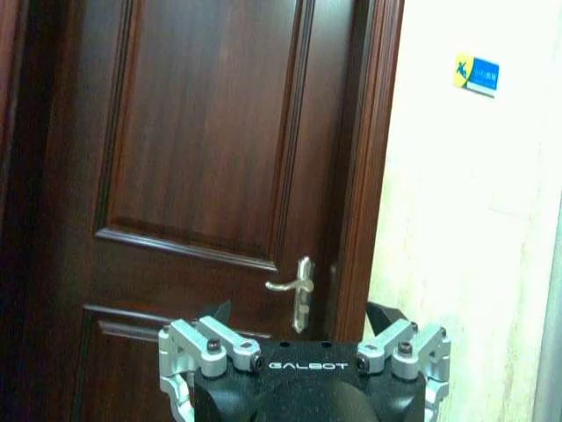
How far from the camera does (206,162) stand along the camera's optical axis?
695mm

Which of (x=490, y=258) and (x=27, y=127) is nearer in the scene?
(x=27, y=127)

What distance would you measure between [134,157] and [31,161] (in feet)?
0.634

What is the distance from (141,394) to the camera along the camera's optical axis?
2.223 ft

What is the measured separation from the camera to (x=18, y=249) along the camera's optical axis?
23.01 inches

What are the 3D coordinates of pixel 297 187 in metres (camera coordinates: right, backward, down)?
(0.029, -0.726, -0.049)

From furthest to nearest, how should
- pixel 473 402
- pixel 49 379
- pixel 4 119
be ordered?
pixel 473 402 > pixel 49 379 > pixel 4 119

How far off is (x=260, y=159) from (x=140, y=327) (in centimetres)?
41.8

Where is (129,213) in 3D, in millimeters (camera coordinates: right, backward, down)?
(-370, -669, 0)

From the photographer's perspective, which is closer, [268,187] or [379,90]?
[379,90]

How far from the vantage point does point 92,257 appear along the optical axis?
65.5 centimetres

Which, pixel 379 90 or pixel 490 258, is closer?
pixel 379 90

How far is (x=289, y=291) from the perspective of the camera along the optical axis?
719mm

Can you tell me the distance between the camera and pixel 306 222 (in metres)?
0.729

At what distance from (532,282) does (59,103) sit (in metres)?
1.181

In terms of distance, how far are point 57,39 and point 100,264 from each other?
38.4 centimetres

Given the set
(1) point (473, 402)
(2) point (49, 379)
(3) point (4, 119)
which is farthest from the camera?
(1) point (473, 402)

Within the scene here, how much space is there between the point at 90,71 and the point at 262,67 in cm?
39.6

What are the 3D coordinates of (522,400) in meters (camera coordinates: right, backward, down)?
(0.594, -0.712, 0.353)

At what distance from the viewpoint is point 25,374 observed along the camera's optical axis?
629 millimetres

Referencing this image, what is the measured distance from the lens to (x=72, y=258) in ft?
2.124

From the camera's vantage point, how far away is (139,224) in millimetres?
674

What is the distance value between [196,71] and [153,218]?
28.6cm
